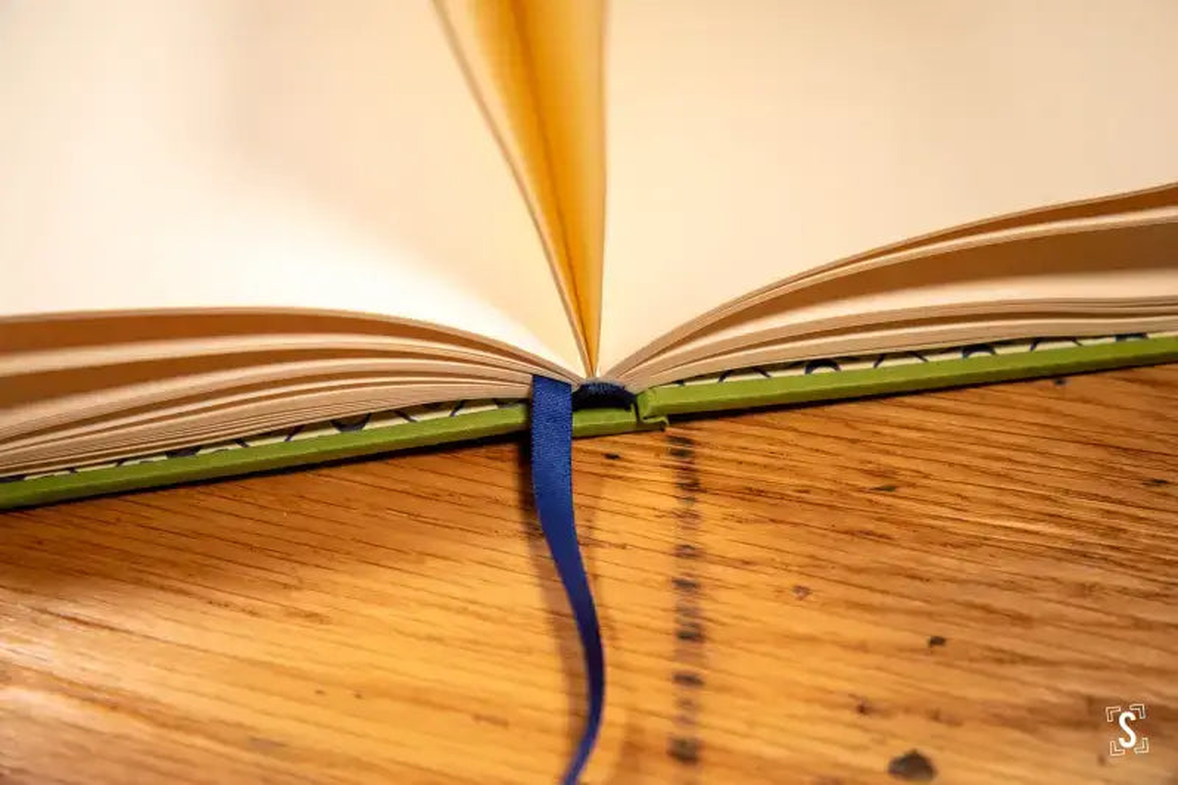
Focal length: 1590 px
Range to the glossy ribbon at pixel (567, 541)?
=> about 25.3cm
